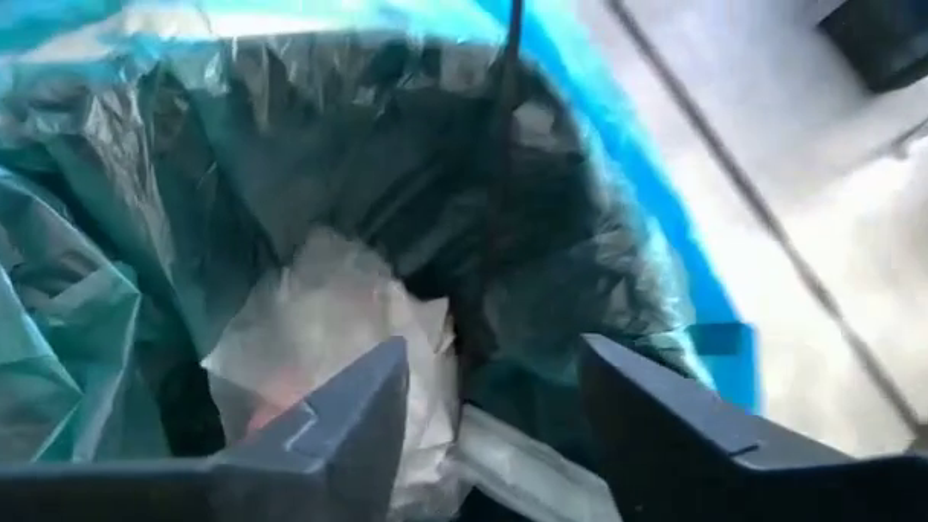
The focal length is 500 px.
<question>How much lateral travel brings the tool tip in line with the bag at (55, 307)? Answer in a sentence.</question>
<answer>Seen from the wrist camera, the bag at (55, 307) is offset from the fingertips by 0.094 metres left.</answer>
